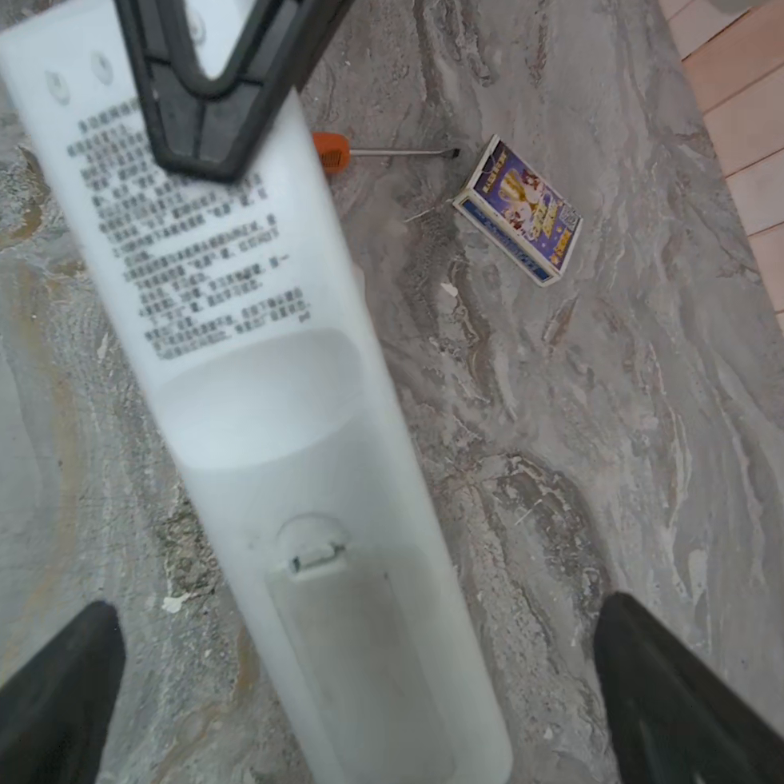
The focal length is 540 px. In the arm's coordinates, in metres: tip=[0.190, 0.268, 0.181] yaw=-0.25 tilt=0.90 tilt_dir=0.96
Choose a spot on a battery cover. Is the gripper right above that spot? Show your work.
Battery cover: pixel (352, 650)
Where the gripper would land: (302, 614)
Offset right in the picture ≈ 0.012 m
Offset up in the picture ≈ -0.007 m
Picture right, in the arm's axes = (cos(yaw), sin(yaw)) = (cos(-0.25), sin(-0.25)) = (0.969, -0.247)
Picture up, in the arm's axes = (-sin(yaw), cos(yaw)) = (0.247, 0.969)
Move = offset right * picture right + offset up * picture up = 0.012 * (0.969, -0.247) + (-0.007) * (0.247, 0.969) = (0.010, -0.010) m
Goal = tip + move = (0.190, 0.268) + (0.010, -0.010) = (0.200, 0.258) m
Length of the move = sqrt(0.010^2 + (-0.010)^2) = 0.014 m
Lined up (within 0.02 m)? 0.014 < 0.02, so yes
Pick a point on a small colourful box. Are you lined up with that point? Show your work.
Small colourful box: pixel (519, 209)
Where the gripper would land: (302, 614)
Offset right in the picture ≈ 0.194 m
Offset up in the picture ≈ 0.211 m
Picture right, in the arm's axes = (cos(yaw), sin(yaw)) = (cos(-0.25), sin(-0.25)) = (0.969, -0.247)
Picture up, in the arm's axes = (-sin(yaw), cos(yaw)) = (0.247, 0.969)
Move = offset right * picture right + offset up * picture up = 0.194 * (0.969, -0.247) + 0.211 * (0.247, 0.969) = (0.240, 0.157) m
Goal = tip + move = (0.190, 0.268) + (0.240, 0.157) = (0.430, 0.425) m
Length of the move = sqrt(0.240^2 + 0.157^2) = 0.287 m
Lined up (within 0.02 m)? 0.287 >= 0.02, so no
